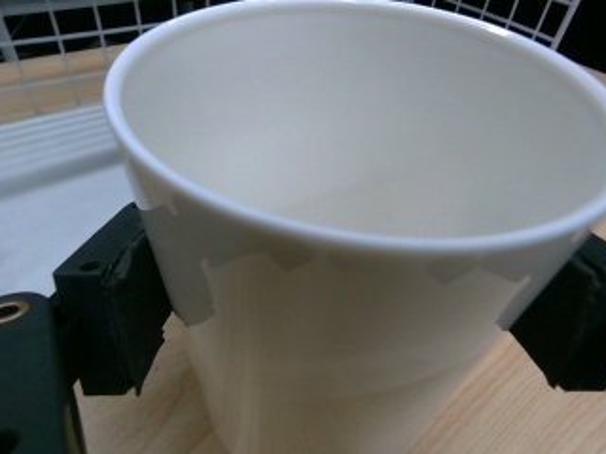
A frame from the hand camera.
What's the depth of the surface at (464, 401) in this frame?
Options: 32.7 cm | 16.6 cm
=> 16.6 cm
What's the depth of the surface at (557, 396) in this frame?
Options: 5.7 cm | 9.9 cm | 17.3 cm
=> 17.3 cm
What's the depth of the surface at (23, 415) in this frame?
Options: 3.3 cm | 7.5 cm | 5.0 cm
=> 5.0 cm
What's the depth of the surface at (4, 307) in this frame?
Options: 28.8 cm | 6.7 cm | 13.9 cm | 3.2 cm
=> 6.7 cm
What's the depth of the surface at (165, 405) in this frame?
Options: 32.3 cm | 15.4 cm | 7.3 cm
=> 15.4 cm
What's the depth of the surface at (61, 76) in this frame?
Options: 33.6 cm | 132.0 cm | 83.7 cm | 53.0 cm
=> 33.6 cm
